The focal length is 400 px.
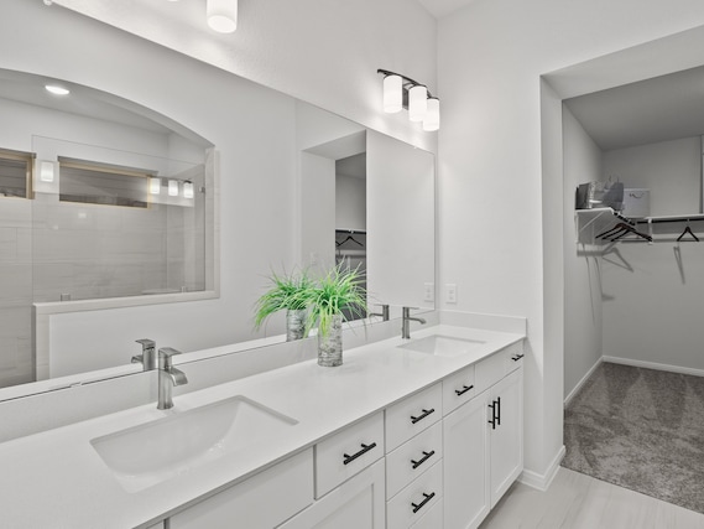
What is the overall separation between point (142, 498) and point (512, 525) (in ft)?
6.19

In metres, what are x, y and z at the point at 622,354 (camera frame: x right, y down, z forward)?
(3.14, 1.05, 4.76)

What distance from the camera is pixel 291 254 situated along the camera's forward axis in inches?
65.4

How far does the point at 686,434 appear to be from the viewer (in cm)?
293

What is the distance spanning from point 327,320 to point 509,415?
1.23 metres

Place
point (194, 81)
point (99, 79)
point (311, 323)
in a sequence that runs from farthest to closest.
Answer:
point (311, 323), point (194, 81), point (99, 79)

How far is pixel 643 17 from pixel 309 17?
155 centimetres

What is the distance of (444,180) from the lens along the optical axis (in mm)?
2589

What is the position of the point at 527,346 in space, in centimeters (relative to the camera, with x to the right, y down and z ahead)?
(99, 46, 230)

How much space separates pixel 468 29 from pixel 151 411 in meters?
2.67

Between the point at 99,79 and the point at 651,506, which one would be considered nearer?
the point at 99,79

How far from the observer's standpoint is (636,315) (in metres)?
4.67

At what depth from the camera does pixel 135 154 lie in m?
1.20

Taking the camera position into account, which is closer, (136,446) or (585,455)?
(136,446)

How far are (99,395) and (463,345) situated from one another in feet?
5.68

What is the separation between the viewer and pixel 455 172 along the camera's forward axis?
2.54 metres

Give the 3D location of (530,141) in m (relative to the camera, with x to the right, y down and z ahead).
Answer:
(0.99, -0.69, 2.26)

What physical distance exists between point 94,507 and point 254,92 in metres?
1.39

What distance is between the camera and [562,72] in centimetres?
219

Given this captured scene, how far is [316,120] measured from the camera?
1784 mm

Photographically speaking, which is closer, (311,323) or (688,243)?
(311,323)

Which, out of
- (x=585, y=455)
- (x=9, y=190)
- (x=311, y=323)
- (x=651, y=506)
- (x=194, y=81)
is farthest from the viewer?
(x=585, y=455)

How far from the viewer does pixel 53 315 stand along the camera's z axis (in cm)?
103
